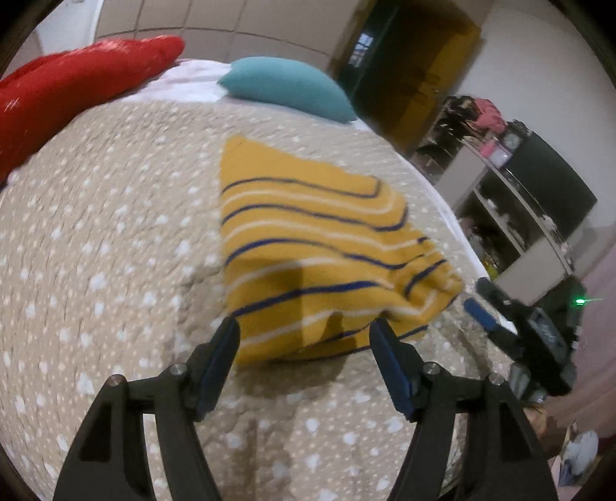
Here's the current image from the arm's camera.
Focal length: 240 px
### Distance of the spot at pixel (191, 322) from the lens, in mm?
about 171 mm

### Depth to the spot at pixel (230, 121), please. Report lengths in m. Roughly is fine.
about 0.39 m

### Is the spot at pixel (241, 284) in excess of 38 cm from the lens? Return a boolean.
false

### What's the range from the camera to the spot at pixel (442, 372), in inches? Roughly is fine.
about 3 in

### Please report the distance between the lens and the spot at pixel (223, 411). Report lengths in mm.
about 136 mm

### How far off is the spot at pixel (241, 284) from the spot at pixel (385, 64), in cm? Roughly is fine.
about 342 cm

